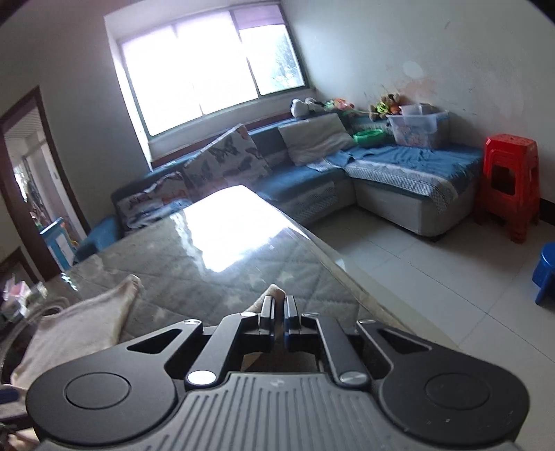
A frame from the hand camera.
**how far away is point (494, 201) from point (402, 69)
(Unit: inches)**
Approximately 49.5 inches.

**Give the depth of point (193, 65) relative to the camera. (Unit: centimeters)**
234.7 centimeters, roughly.

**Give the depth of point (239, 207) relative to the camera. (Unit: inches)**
Maybe 21.2 inches.

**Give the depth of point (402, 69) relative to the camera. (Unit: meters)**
Point (402, 69) sits about 1.531 meters away.

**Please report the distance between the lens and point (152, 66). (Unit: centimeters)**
I'd estimate 217.5 centimeters.

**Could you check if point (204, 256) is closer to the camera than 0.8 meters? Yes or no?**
Yes

